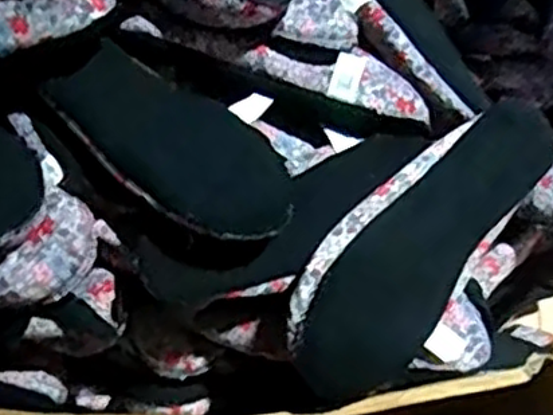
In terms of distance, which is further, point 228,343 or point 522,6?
point 522,6

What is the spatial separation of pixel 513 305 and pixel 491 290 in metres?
0.09

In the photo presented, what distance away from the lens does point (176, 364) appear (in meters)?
0.66

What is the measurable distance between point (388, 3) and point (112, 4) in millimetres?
242

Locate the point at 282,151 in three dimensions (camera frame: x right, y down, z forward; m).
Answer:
(0.005, -0.044, 0.649)

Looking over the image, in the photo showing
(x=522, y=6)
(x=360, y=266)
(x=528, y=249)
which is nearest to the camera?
(x=360, y=266)

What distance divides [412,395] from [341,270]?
105mm

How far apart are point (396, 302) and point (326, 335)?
0.185 feet

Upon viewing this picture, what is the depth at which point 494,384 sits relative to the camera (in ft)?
1.91

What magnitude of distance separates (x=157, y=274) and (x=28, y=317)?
0.289 ft

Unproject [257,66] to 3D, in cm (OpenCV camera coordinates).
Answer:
(-1.5, -10.7, 62.9)

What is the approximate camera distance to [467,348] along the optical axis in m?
0.61

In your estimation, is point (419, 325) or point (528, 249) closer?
point (419, 325)

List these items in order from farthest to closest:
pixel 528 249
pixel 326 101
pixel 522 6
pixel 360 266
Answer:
pixel 522 6
pixel 528 249
pixel 326 101
pixel 360 266

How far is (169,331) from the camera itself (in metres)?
0.65

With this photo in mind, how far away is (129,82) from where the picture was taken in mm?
609

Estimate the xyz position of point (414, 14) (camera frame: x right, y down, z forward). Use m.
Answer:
(0.115, -0.162, 0.691)

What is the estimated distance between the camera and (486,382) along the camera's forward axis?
584mm

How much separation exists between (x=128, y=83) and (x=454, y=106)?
0.855 feet

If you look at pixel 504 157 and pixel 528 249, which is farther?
pixel 528 249

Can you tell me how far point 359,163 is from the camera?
2.060 feet

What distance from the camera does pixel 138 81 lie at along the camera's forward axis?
0.61m

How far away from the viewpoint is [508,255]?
2.639ft
